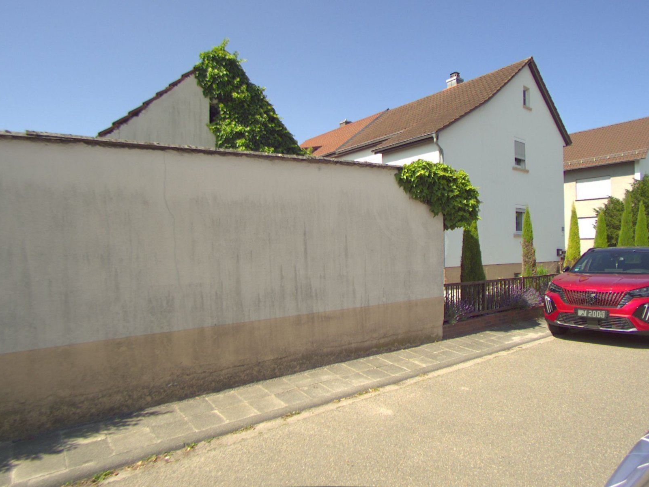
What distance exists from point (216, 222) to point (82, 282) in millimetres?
1340

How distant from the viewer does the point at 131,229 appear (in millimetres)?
3833

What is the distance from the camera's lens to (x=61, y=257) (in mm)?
3498

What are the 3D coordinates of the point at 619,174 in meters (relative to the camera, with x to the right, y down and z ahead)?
(20.25, -4.57, 27.25)

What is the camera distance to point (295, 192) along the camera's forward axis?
4.96 meters

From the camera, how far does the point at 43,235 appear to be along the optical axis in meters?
3.42

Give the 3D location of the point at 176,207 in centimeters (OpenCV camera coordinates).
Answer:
(-149, -35, 407)

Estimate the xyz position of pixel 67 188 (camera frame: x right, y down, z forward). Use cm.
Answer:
(-224, -46, 356)

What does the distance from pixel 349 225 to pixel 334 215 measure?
30 cm

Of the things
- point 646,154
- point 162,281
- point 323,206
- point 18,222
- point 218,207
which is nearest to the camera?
point 18,222

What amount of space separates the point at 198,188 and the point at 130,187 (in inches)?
25.8

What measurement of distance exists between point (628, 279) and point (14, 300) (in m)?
7.74

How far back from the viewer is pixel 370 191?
18.7ft

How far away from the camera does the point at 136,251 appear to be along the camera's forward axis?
387 cm

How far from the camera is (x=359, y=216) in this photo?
5.58 m

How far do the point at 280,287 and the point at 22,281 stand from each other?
2441mm

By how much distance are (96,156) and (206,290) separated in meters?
1.59

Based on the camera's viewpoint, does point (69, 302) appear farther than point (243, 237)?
No

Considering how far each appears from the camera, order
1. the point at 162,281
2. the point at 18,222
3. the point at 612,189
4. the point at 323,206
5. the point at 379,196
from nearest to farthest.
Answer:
the point at 18,222 → the point at 162,281 → the point at 323,206 → the point at 379,196 → the point at 612,189

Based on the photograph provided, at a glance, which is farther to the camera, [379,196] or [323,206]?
[379,196]

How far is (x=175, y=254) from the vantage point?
408 centimetres

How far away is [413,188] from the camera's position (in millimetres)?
6139

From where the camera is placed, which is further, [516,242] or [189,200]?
[516,242]
